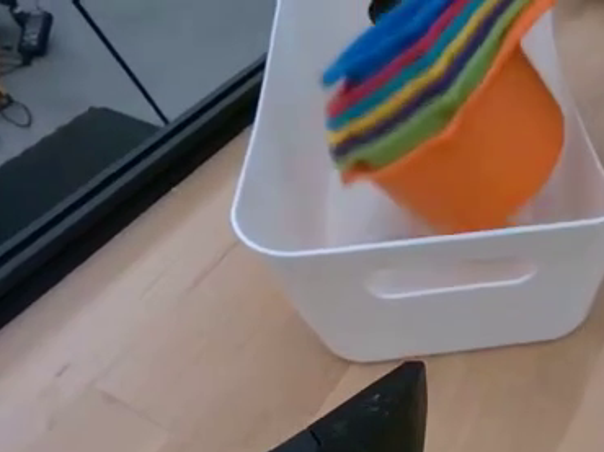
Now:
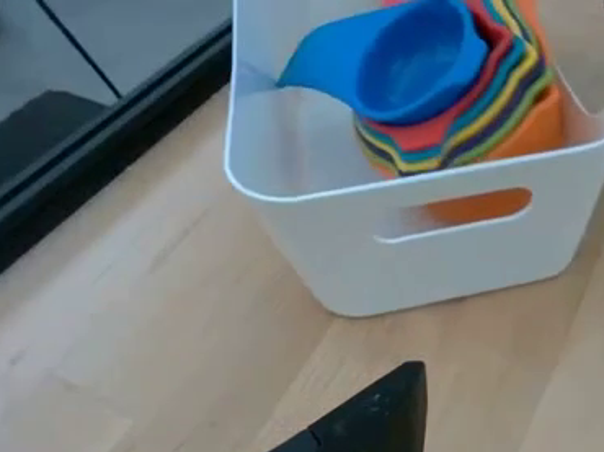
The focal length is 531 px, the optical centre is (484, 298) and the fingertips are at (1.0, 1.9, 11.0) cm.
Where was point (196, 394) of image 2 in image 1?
[227, 414]
